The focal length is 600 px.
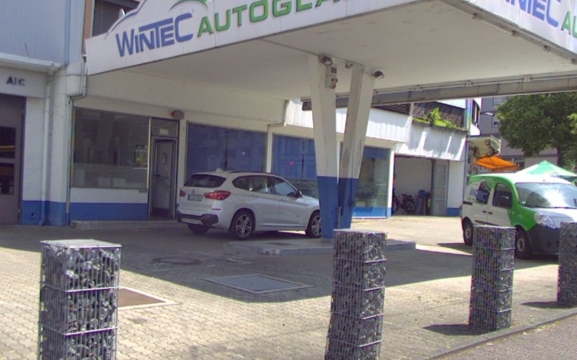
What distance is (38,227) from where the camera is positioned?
45.9ft

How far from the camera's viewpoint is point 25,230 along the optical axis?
1328 centimetres

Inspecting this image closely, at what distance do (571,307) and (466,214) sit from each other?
29.9ft

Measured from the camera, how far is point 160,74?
15.7m

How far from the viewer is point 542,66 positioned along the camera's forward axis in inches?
545

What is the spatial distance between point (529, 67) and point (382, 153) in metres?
11.3

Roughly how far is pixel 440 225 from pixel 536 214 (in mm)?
8917

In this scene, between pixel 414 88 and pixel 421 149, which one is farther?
pixel 421 149

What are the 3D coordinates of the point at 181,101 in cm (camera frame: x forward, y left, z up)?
(1642, 299, 211)

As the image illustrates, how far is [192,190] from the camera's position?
14012mm

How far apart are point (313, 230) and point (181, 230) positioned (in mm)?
3430

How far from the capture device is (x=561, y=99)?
5004cm

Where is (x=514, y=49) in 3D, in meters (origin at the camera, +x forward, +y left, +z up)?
(12.31, -4.25, 2.40)

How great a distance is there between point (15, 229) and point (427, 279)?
950 cm

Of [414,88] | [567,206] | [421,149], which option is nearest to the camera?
[567,206]

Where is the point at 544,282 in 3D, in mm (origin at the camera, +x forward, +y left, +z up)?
(9645, -3807, -1499)

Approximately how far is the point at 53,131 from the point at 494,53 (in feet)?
34.2

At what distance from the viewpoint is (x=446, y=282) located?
8.91 m

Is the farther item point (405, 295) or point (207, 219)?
point (207, 219)

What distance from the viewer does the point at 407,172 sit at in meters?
31.6

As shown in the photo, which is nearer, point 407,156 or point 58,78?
point 58,78

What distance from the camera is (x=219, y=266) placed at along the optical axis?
899 cm

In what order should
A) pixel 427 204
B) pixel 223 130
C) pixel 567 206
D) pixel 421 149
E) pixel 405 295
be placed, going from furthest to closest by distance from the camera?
pixel 427 204 → pixel 421 149 → pixel 223 130 → pixel 567 206 → pixel 405 295
